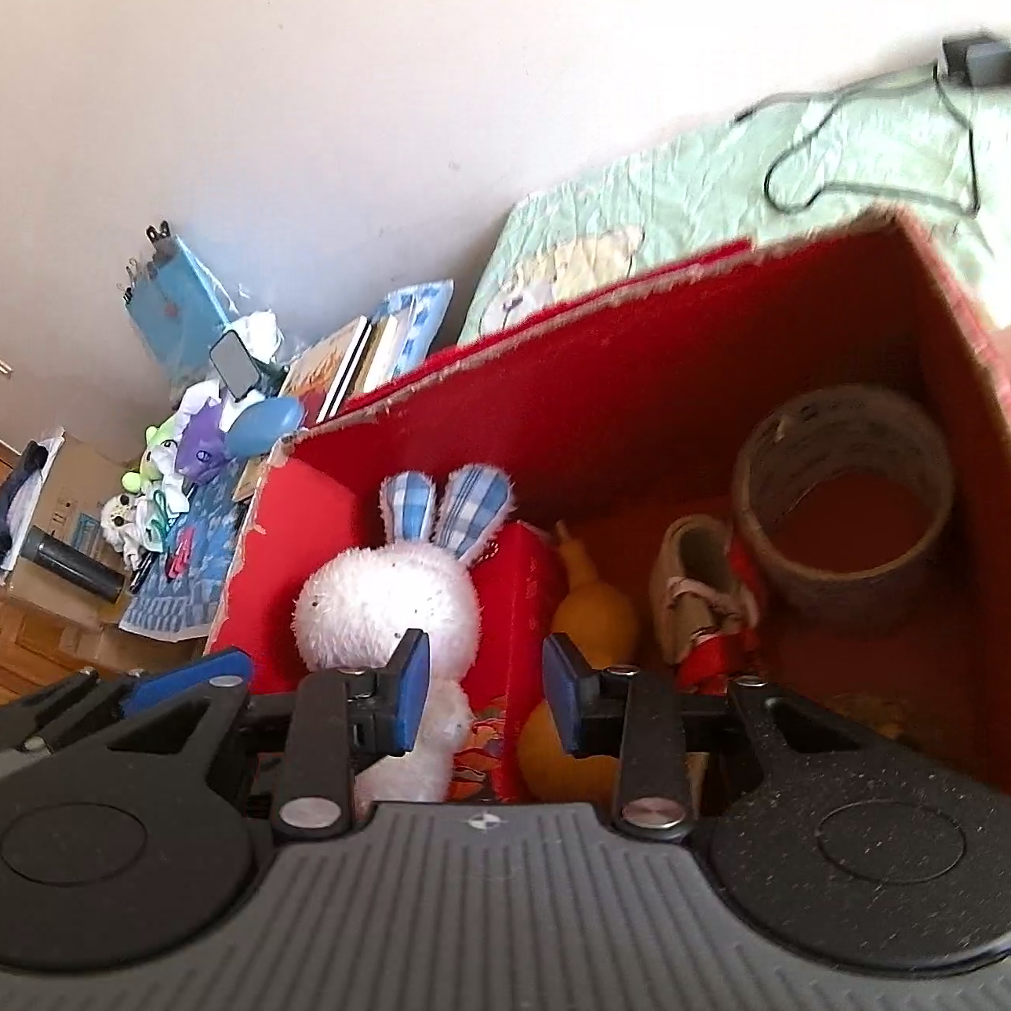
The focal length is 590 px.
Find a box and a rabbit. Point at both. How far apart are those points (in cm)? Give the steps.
Box: at (618, 407), depth ≈ 22.4 cm
Rabbit: at (352, 612), depth ≈ 21.1 cm
Gap in the image plane ≈ 12.8 cm
Depth gap = 22.4 - 21.1 = 1.3 cm
Distance = √(gap in the image plane² + depth gap²) = √(12.8² + 1.3²) = 12.9 cm
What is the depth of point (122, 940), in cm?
3.2
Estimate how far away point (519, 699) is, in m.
0.229
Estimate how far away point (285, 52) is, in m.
0.452
